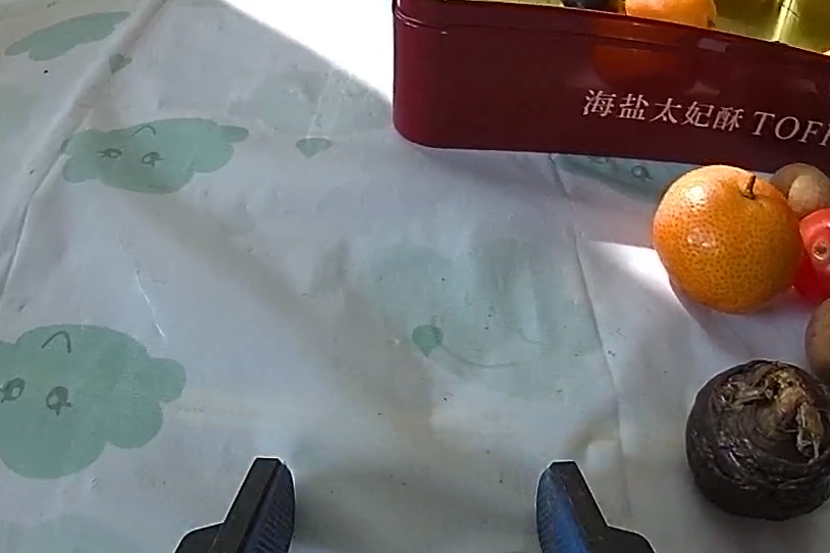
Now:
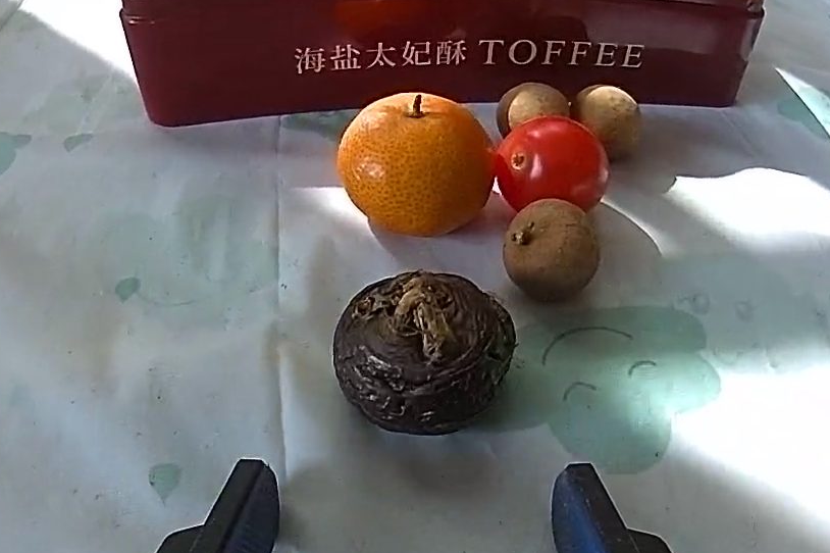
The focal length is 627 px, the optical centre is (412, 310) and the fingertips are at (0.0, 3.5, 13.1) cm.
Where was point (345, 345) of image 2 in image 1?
[720, 433]
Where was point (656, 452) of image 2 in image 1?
out of view
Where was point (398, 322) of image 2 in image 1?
[780, 418]
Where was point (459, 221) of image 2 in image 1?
[766, 303]
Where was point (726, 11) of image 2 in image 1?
out of view
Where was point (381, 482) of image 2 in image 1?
out of view
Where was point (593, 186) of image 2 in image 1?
out of view
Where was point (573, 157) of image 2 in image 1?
out of view
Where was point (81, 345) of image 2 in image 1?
[390, 406]
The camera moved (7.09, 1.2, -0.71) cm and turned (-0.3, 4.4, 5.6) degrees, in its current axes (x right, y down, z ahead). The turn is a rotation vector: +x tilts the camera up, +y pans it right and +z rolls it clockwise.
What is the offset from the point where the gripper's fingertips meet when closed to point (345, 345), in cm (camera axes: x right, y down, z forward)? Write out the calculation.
Same point in image 1: (720, 433)
Lens distortion: too large to triangulate
Depth by eye ≈ 12.8 cm
Right of the camera = (x - centre x) * depth / focal length = (345 - 412) * 12.8 / 627 = -1.4 cm
Down from the camera = (y - centre y) * depth / focal length = (345 - 310) * 12.8 / 627 = 0.7 cm
Offset = (right, down, depth) - fingertips = (-1.4, 0.7, 12.8) - (0.0, 3.5, 13.1) = (-1.4, -2.8, -0.3) cm
Between the fingers? no
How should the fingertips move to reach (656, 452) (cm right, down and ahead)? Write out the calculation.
Same point in image 1: out of view, so can't triangulate
Depth by eye ≈ 13.3 cm
Right of the camera ≈ 5.6 cm
Down from the camera ≈ 3.3 cm
Offset = (right, down, depth) - fingertips = (5.6, 3.3, 13.3) - (0.0, 3.5, 13.1) = (5.6, -0.2, 0.2) cm
Between the fingers? no
